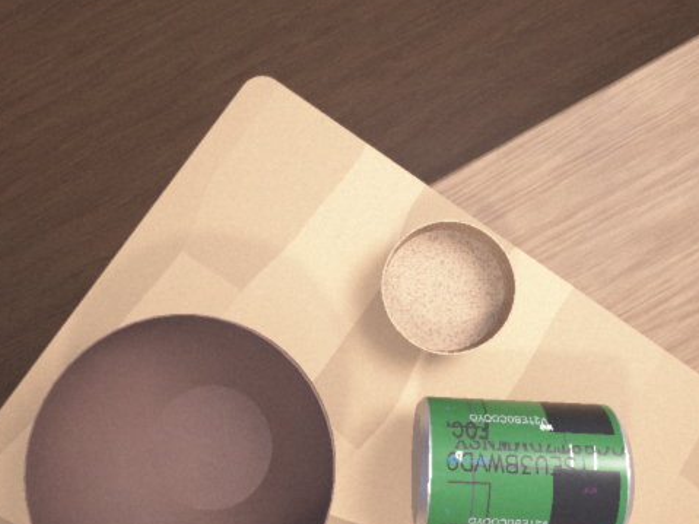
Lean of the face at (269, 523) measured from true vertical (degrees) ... 44
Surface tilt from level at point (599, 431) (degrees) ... 43
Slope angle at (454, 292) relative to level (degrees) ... 0
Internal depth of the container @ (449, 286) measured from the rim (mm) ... 28
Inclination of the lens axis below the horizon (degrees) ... 84
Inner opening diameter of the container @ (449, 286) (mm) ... 76
